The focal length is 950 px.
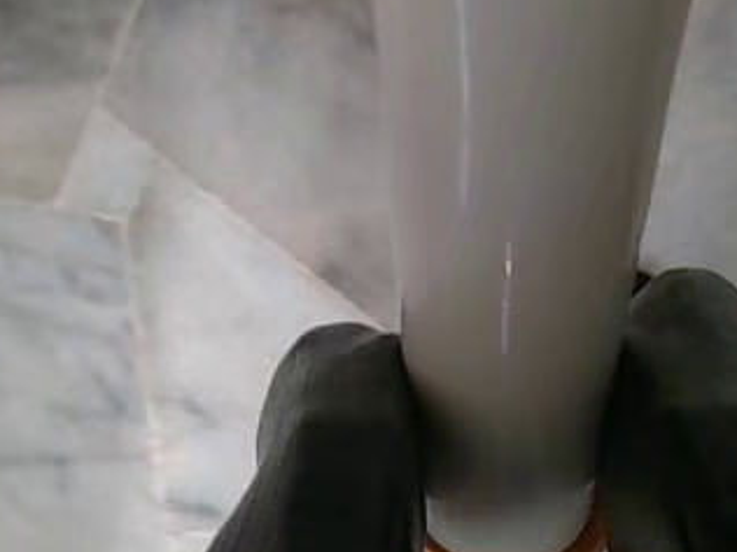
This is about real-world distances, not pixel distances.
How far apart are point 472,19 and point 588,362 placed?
3.3 centimetres

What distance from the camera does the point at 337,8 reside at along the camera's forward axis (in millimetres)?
606

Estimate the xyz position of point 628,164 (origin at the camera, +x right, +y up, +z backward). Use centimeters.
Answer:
(2.0, 0.8, -7.1)

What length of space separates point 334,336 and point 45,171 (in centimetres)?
56.4

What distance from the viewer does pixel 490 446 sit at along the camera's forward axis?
0.087 meters

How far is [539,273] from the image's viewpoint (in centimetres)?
7.3

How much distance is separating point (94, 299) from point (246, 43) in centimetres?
19.6

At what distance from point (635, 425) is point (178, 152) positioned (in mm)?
572

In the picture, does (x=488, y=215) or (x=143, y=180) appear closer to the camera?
(x=488, y=215)

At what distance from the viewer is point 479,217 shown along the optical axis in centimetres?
7.0

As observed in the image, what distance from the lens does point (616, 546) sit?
8.5 centimetres

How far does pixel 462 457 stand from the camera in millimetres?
89

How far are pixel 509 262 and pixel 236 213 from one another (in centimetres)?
56.3

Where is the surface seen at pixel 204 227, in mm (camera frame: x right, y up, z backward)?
(-106, 31, -629)

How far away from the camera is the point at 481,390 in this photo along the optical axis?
0.270 ft

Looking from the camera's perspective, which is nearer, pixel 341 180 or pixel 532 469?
pixel 532 469

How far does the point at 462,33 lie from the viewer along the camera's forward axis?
0.062m

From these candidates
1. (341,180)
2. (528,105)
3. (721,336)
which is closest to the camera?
(528,105)

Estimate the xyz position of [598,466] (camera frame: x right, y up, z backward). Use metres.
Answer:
(0.023, -0.019, -0.092)

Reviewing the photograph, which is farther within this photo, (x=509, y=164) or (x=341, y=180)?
(x=341, y=180)

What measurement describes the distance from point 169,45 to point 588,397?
576 millimetres

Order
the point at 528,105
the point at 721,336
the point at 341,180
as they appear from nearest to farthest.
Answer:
the point at 528,105 → the point at 721,336 → the point at 341,180

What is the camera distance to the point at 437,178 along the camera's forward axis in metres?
0.071
